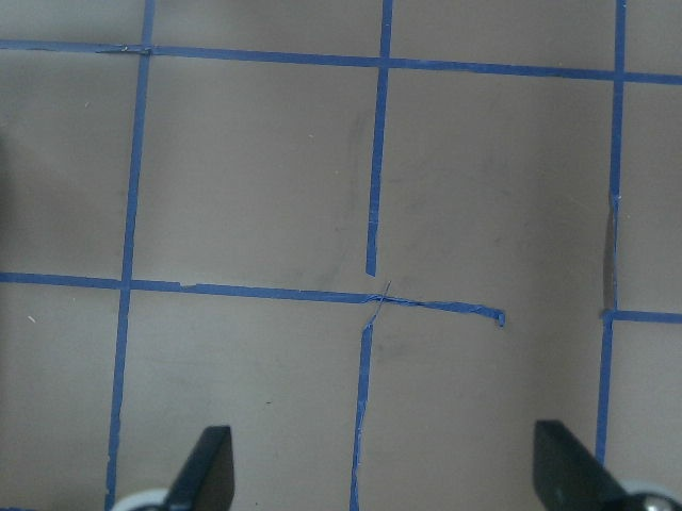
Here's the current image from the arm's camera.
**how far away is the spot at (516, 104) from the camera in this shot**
About 0.493 m.

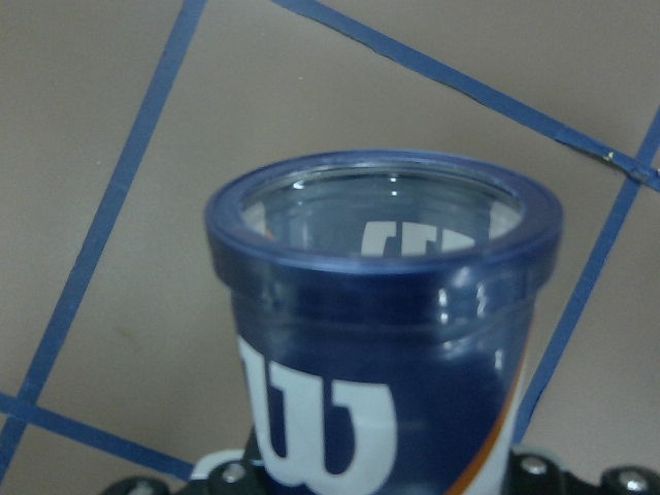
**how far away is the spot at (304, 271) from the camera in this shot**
About 0.119 m.

